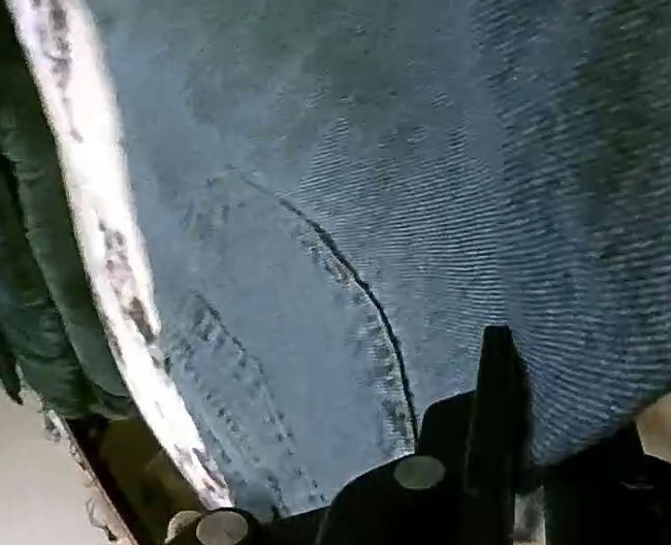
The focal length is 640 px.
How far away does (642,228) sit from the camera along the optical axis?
74 mm

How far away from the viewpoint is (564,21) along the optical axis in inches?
2.94

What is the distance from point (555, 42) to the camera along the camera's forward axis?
77 millimetres

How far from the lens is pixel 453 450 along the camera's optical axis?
8.4 cm

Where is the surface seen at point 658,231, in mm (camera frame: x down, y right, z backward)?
(-5, 40, -72)

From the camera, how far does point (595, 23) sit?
0.236 ft

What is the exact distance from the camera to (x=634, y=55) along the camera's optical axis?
67 millimetres

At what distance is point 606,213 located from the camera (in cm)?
7.8

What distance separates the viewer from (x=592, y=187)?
7.9 cm

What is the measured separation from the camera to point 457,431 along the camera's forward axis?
87mm
